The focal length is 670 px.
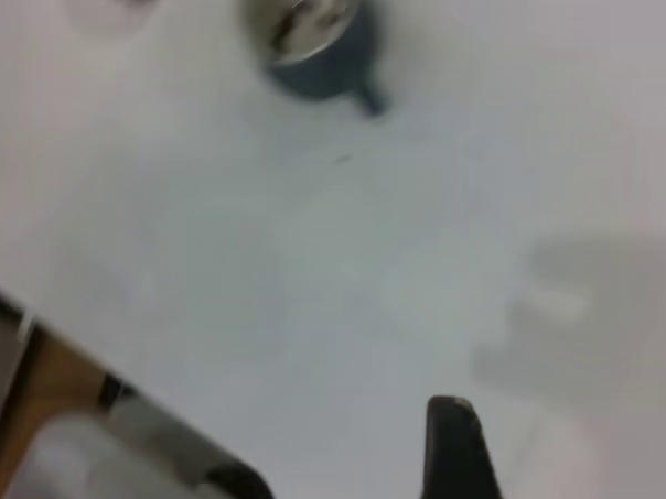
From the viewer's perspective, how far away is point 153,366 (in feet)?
1.788

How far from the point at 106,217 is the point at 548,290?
13.87 inches

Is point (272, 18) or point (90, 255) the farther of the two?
point (90, 255)

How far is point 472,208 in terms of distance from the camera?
48.8 centimetres

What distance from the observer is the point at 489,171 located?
48.5 cm

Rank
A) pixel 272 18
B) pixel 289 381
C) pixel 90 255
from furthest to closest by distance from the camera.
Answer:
pixel 90 255 > pixel 289 381 > pixel 272 18

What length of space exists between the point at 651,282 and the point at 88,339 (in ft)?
1.422

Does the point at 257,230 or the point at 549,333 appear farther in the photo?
the point at 257,230

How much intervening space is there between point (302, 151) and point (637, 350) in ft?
0.912

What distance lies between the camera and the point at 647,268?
1.519 feet

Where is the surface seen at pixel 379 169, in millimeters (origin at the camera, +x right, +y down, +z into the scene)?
(35, -60, 503)

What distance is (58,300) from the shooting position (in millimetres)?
564

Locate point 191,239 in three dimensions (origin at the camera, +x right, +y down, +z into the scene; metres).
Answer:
(-0.114, -0.008, 0.538)

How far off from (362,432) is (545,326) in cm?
15.6

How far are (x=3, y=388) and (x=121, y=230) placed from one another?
112.8 cm

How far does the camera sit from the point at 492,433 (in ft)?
1.598

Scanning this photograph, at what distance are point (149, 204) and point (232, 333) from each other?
126 millimetres

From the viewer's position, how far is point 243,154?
1.730 feet

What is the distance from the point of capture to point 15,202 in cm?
57.4

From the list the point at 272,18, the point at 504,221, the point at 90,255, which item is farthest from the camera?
the point at 90,255

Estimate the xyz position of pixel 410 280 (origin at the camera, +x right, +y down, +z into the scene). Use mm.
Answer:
(58, 23, 499)

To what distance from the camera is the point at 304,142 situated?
51.6cm
